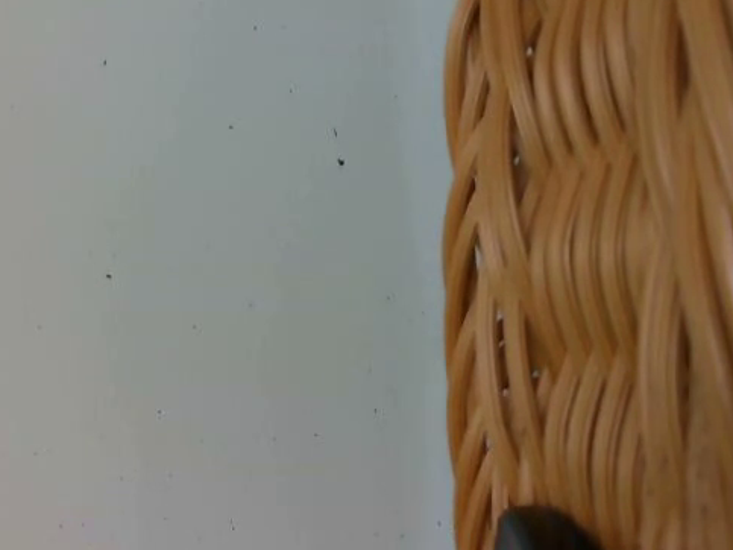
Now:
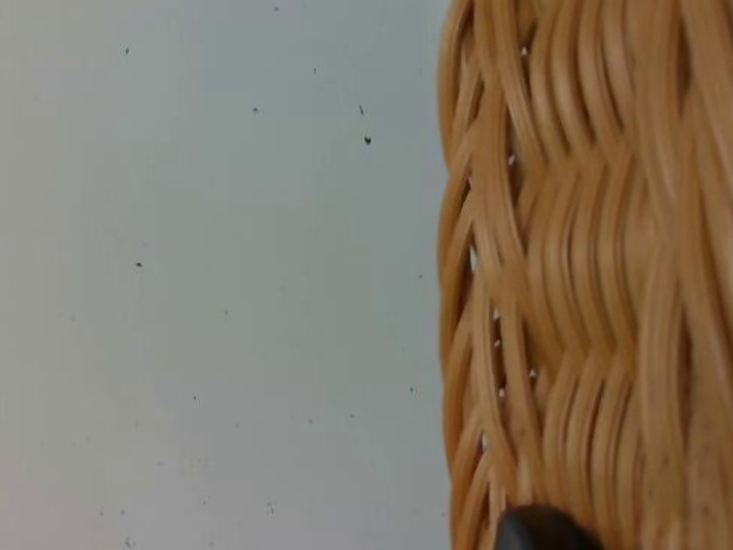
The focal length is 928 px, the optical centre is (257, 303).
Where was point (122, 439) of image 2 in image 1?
[85, 451]
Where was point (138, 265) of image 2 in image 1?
[109, 276]
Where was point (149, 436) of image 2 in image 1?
[113, 449]
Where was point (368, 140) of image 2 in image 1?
[341, 162]
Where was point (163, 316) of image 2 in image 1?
[132, 328]
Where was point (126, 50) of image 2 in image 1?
[106, 61]
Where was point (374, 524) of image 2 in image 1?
[335, 545]
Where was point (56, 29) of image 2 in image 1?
[37, 36]
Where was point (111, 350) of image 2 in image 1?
[78, 360]
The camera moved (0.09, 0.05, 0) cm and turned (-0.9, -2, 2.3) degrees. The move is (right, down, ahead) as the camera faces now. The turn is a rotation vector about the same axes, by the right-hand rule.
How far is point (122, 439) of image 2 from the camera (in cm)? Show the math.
Match in image 1: (85, 451)
Lens distortion: small
Corrected for the turn = (85, 451) rotated by (0.9, 2, -2.3) degrees = (124, 441)
Parallax in x = 124 - 122 = 2 px, too small to triangulate
Depth: about 27.6 cm
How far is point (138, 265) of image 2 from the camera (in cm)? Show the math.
Match in image 1: (109, 276)
Lens distortion: small
Corrected for the turn = (109, 276) rotated by (0.9, 2, -2.3) degrees = (141, 267)
Parallax in x = 141 - 138 = 3 px, too small to triangulate
Depth: about 28.4 cm
